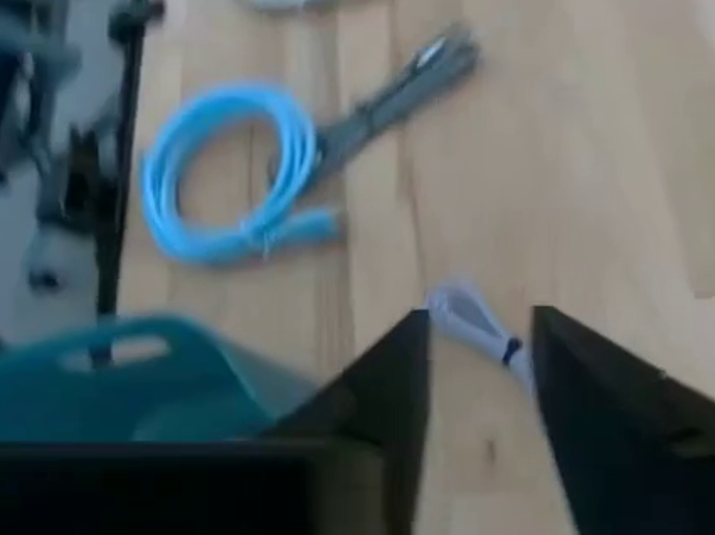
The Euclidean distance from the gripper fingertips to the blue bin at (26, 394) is 0.275 m.
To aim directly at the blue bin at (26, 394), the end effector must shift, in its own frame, down.
